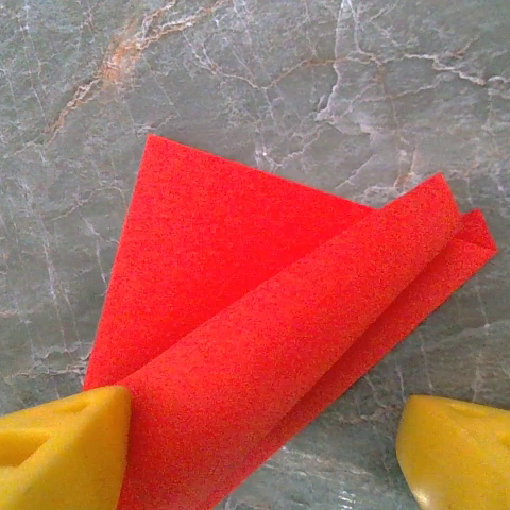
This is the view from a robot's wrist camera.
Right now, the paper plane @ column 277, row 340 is 2 cm from the gripper tips.
